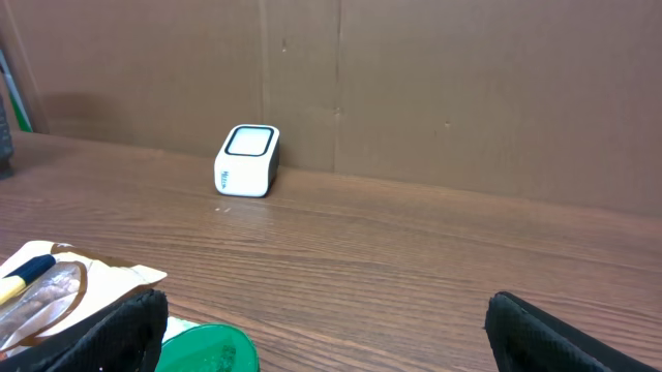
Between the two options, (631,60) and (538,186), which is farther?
(538,186)

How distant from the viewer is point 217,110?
2.239 ft

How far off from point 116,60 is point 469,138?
731mm

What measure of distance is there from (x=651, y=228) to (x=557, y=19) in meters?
0.337

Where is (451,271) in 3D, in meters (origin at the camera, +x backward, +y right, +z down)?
(-0.394, 0.145, 0.102)

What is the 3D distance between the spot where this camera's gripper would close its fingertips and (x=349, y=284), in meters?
0.286

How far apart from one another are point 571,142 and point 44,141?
1.084m

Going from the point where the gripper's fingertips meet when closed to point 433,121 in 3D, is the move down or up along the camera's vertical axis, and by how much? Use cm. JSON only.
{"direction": "up", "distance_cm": 14.1}

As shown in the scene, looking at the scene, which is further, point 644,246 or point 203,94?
point 203,94

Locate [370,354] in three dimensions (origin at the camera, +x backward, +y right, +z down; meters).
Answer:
(-0.290, 0.037, 0.148)

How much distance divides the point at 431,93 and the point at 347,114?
0.148 metres

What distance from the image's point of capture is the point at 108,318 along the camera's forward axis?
7.2 centimetres

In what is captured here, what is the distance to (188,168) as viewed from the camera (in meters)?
0.651

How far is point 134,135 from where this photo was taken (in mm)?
781

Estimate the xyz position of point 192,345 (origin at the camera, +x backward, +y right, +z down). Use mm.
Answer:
(-200, -81, 97)

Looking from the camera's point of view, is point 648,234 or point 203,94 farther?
point 203,94

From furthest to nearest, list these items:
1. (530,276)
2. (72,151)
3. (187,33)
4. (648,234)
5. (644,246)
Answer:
1. (72,151)
2. (187,33)
3. (648,234)
4. (644,246)
5. (530,276)

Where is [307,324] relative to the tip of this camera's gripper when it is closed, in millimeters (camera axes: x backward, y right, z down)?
(-222, -19, 98)

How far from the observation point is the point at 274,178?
625 mm

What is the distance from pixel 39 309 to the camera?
0.946ft

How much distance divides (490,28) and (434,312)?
409 mm

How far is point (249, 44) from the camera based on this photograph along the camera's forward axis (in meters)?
0.606

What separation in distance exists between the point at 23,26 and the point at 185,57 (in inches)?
16.99

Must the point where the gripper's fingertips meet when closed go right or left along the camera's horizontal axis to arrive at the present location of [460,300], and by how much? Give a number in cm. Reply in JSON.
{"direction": "right", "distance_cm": 14.0}

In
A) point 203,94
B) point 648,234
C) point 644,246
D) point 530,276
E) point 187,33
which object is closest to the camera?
point 530,276

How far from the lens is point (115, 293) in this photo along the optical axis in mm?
320

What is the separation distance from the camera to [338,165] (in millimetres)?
650
